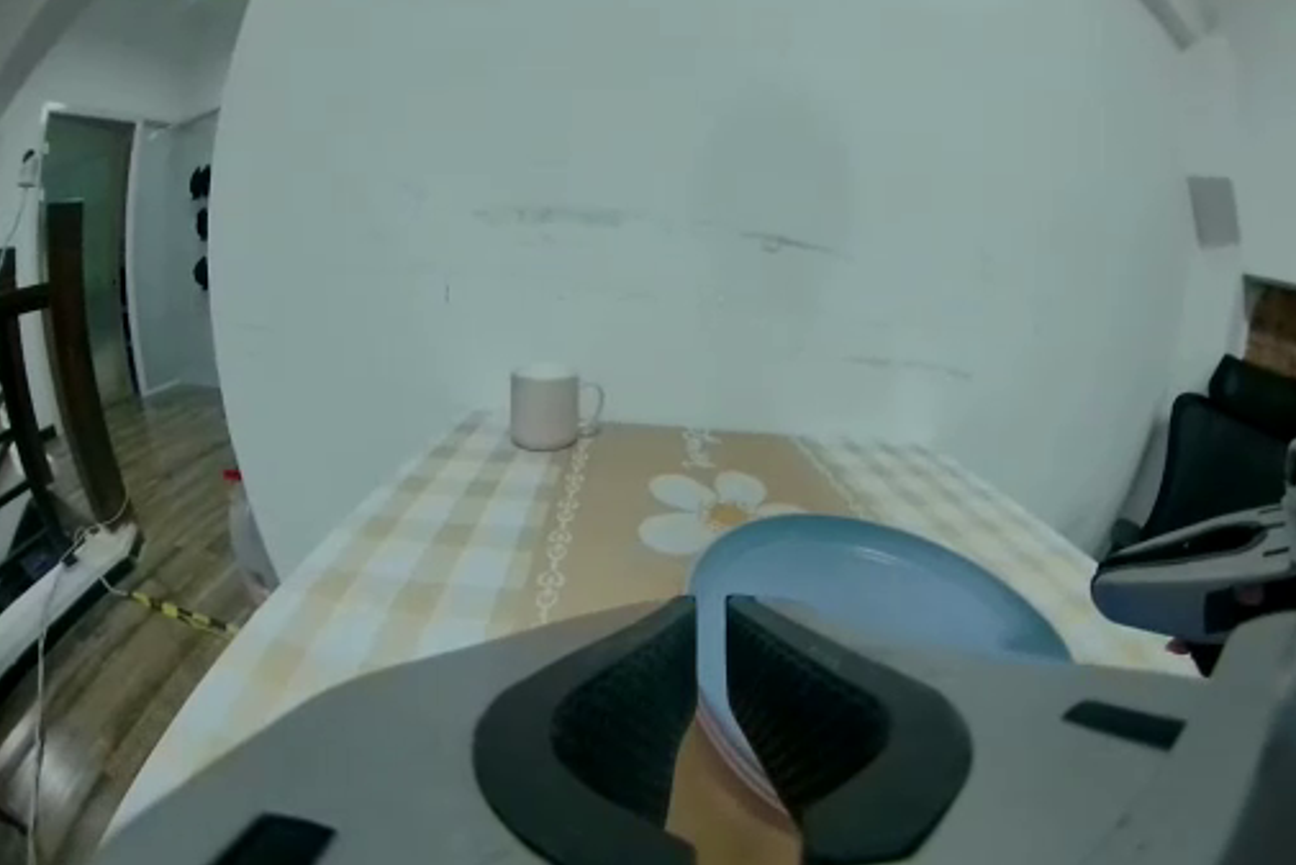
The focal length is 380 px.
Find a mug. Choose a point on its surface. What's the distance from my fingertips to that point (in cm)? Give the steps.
Where the fingertips would meet: at (731, 591), depth ≈ 11.0 cm
Mug: at (545, 411), depth ≈ 43.0 cm
Ahead = object depth - fingertip depth = 43.0 - 11.0 = 32.0 cm
Right of the fingertips ≈ -19.3 cm
Down from the fingertips ≈ -5.5 cm
Straight-line distance = √(ahead² + right² + down²) = √(32.0² + (-19.3)² + (-5.5)²) = 37.8 cm
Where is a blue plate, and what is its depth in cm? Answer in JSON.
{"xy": [886, 583], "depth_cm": 27.2}
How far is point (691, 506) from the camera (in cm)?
38.7
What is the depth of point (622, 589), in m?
0.270
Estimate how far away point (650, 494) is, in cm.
39.9
